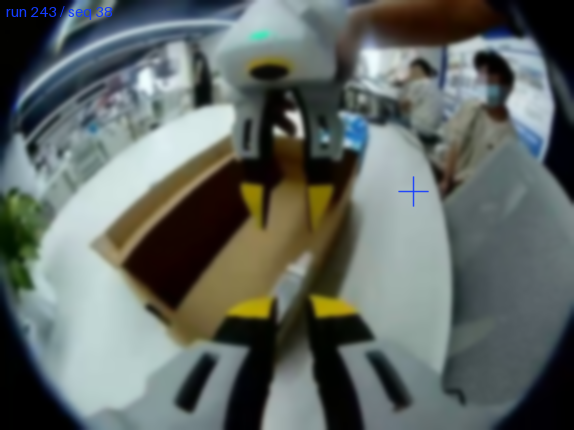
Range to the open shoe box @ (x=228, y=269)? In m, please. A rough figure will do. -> ~0.22m
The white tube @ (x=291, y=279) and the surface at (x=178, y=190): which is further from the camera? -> The surface at (x=178, y=190)
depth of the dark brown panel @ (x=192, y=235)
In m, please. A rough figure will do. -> ~0.20m
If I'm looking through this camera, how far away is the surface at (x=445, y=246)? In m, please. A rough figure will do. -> ~0.23m
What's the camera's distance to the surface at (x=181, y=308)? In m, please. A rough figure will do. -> ~0.17m
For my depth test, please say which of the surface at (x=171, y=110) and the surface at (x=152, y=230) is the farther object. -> The surface at (x=171, y=110)
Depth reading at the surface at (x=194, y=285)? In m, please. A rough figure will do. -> ~0.20m
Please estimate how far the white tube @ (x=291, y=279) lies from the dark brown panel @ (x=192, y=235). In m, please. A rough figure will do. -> ~0.13m
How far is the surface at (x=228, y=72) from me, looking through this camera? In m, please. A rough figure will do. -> ~0.08m
